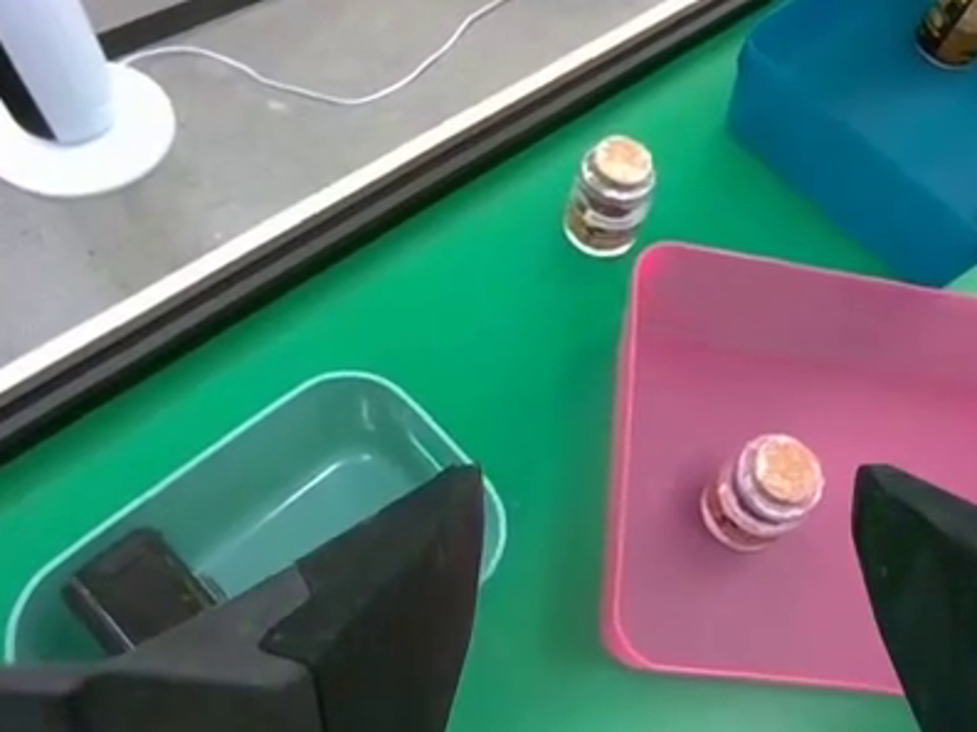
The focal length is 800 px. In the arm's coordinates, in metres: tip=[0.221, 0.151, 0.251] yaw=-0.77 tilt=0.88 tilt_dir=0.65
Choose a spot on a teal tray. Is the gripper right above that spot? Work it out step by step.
Teal tray: at (272, 521)
Going straight down, the gripper lands at: (512, 706)
Offset right in the picture ≈ -0.107 m
Offset up in the picture ≈ 0.070 m
Picture right, in the arm's axes = (cos(yaw), sin(yaw)) = (cos(-0.77), sin(-0.77)) = (0.718, -0.696)
Picture up, in the arm's axes = (-sin(yaw), cos(yaw)) = (0.696, 0.718)
Move = offset right × picture right + offset up × picture up = -0.107 × (0.718, -0.696) + 0.070 × (0.696, 0.718) = (-0.028, 0.125) m
New position = tip + move = (0.221, 0.151) + (-0.028, 0.125) = (0.193, 0.276) m
Length of the move = √((-0.028)² + 0.125²) = 0.128 m
Lined up (within 0.02 m)? 0.128 ≥ 0.02, so no
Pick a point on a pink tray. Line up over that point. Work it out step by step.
Pink tray: at (963, 439)
Going straight down, the gripper lands at: (512, 706)
Offset right in the picture ≈ 0.235 m
Offset up in the picture ≈ 0.138 m
Picture right, in the arm's axes = (cos(yaw), sin(yaw)) = (cos(-0.77), sin(-0.77)) = (0.718, -0.696)
Picture up, in the arm's axes = (-sin(yaw), cos(yaw)) = (0.696, 0.718)
Move = offset right × picture right + offset up × picture up = 0.235 × (0.718, -0.696) + 0.138 × (0.696, 0.718) = (0.265, -0.064) m
New position = tip + move = (0.221, 0.151) + (0.265, -0.064) = (0.486, 0.087) m
Length of the move = √(0.265² + (-0.064)²) = 0.273 m
Lined up before the move (within 0.02 m)? 0.273 ≥ 0.02, so no
